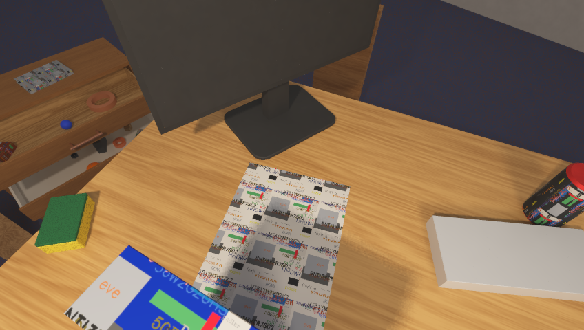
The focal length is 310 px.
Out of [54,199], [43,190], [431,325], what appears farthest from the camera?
[43,190]

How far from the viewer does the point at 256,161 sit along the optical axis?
2.085 ft

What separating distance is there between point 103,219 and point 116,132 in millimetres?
1193

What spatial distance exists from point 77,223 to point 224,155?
0.917 feet

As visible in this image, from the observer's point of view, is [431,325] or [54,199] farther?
[54,199]

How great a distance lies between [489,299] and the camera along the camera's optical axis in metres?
0.480

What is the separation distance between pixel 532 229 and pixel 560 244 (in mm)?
43

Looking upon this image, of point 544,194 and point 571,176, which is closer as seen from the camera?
point 571,176

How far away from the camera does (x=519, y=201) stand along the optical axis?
1.956 feet

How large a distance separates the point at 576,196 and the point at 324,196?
398 millimetres

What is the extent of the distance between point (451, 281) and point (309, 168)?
31.3 cm

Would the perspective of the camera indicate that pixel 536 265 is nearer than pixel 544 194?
Yes

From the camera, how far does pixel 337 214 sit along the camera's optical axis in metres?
0.565

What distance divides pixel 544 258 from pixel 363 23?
545mm

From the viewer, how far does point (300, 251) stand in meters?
0.519

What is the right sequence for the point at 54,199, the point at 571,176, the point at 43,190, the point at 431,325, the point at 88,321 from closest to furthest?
the point at 88,321, the point at 431,325, the point at 571,176, the point at 54,199, the point at 43,190

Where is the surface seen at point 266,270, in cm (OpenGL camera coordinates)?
(-4.2, -17.1, -49.7)

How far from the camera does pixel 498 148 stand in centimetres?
68.2

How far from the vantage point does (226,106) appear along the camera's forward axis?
1.907 feet

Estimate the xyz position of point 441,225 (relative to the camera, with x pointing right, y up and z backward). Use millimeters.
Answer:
(253, -103, -520)

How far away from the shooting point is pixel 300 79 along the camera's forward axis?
2.284 m

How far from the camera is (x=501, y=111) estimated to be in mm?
2129

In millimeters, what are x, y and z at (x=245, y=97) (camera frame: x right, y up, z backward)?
(-90, 132, -595)
